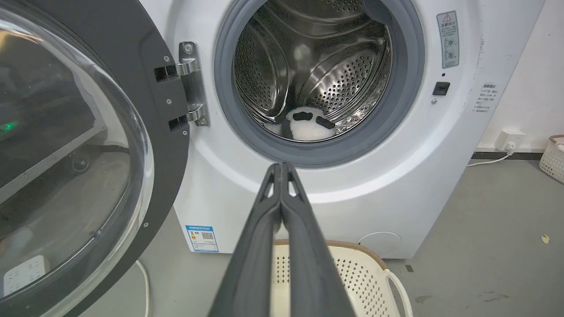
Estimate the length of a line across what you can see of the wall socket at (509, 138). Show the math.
Physical size ≈ 10.3 cm
Edge pixels: (503, 151), (514, 130)
Size in pixels = √((514 − 503)² + (151 − 130)²) = 24 px
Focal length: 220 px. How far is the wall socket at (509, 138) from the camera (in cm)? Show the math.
Depth = focal length × physical size / size in pixels = 220 × 10.3 / 24 = 94.4 cm
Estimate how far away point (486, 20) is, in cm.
27.9
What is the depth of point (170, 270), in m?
0.57
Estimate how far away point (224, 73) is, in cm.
35.3
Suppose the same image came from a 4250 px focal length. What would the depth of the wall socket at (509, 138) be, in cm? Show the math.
Depth = focal length × physical size / size in pixels = 4250 × 10.3 / 24 = 1824.0 cm
